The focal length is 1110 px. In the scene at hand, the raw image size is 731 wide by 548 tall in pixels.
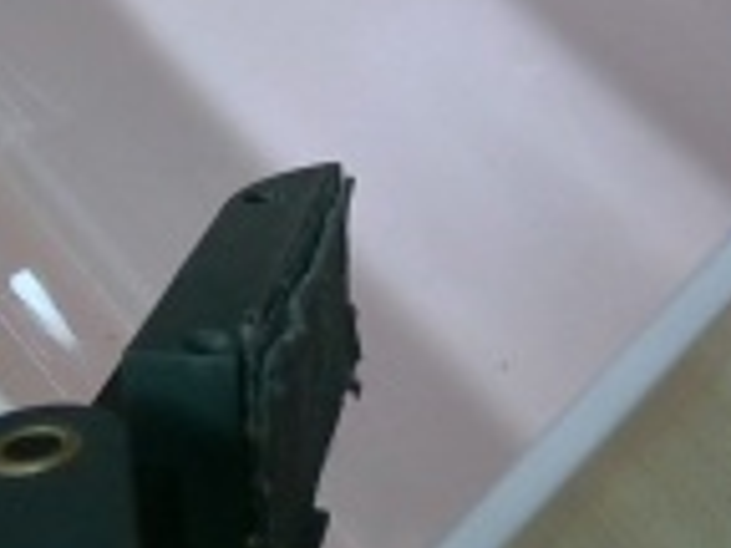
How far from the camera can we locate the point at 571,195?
19.6 cm

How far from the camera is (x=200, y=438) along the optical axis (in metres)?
0.075

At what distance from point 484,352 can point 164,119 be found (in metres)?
0.078

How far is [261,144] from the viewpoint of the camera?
0.696ft

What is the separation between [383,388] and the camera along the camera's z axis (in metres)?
0.196

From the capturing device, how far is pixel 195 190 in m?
0.213

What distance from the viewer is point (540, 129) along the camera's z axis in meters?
0.200

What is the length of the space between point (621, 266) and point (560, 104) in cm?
3.3

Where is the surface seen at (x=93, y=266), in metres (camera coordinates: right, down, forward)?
(-0.050, -0.002, 0.214)

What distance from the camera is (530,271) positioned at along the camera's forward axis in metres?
0.194

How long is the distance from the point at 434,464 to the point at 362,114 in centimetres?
6.6

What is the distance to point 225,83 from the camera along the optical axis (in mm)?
217

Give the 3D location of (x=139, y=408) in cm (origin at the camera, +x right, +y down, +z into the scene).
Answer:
(-1.4, 0.9, 7.5)

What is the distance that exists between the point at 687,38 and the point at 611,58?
15mm

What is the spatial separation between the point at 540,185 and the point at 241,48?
66 millimetres

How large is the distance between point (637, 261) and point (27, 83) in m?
0.125

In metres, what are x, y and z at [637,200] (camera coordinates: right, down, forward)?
(0.049, -0.013, 0.193)

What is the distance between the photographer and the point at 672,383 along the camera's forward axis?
0.186 metres
